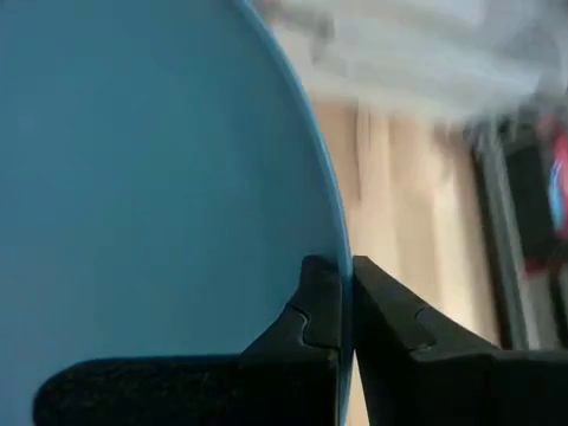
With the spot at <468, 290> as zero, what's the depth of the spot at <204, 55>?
approx. -206 mm
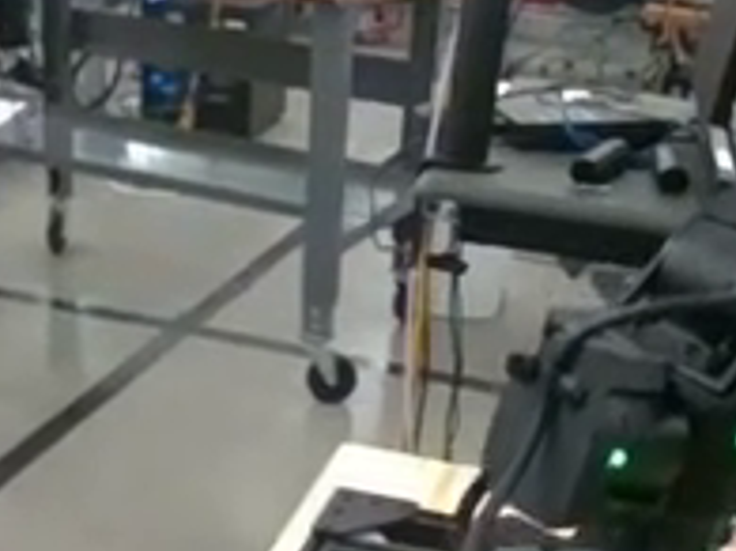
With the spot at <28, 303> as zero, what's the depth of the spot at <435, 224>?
approx. -2031 mm
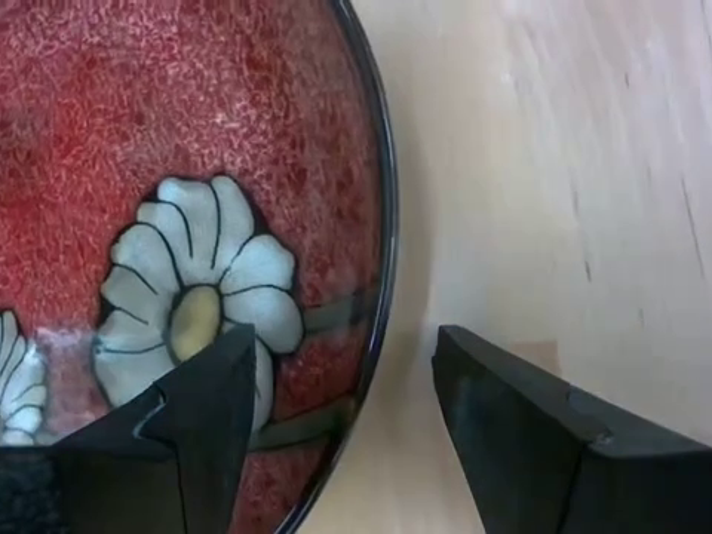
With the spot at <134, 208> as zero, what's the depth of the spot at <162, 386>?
approx. -50 mm
